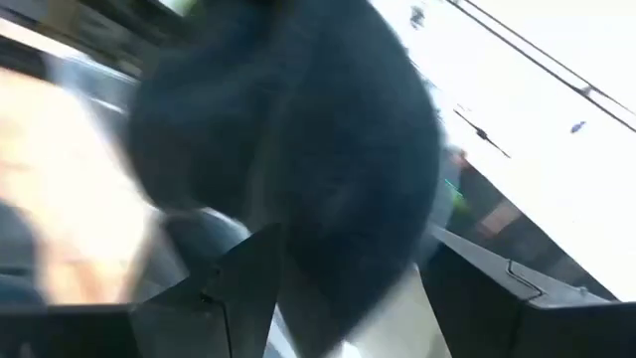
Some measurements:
Prompt: How far away does the spot at pixel (x=465, y=241) sit from the point where this was shot, in m?
Response: 0.09

Prompt: Is the spot at pixel (x=407, y=324) or is the spot at pixel (x=34, y=266) the farther one from the camera?
Response: spot at pixel (x=407, y=324)

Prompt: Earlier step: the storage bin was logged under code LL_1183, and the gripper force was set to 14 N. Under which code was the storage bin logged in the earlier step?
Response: The storage bin was logged under code LL_1183.

Prompt: Estimate depth: the spot at pixel (x=528, y=76). Give it in m.
Response: 2.64

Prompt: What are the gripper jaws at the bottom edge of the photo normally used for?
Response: Grasping and holding objects.

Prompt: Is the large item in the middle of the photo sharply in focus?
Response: No, it is blurred.

Prompt: what depth is the point at (x=309, y=170) at
Give it in m.
Response: 0.11

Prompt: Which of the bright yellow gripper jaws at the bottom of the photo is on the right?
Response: Neither is yellow; the jaws are black.

